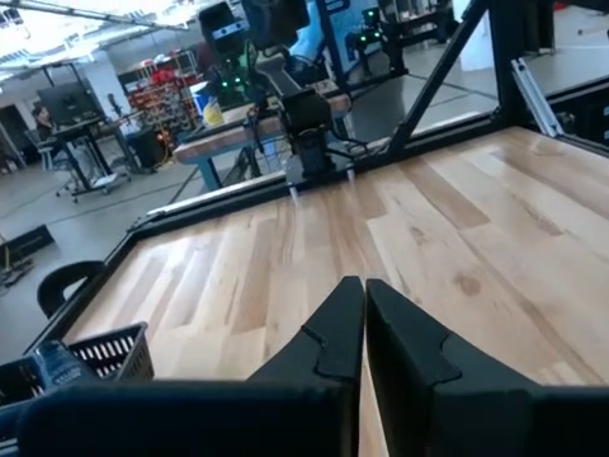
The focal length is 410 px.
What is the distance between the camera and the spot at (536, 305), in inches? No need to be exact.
I'd estimate 13 inches.

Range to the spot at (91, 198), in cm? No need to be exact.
Close to 480 centimetres.

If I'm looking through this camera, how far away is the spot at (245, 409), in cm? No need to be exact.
4 centimetres from the camera.

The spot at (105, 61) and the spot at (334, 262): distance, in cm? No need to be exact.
Roughly 460 centimetres in a straight line.

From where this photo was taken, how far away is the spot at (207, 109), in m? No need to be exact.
I'd say 2.06 metres.

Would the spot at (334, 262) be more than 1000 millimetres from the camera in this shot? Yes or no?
no

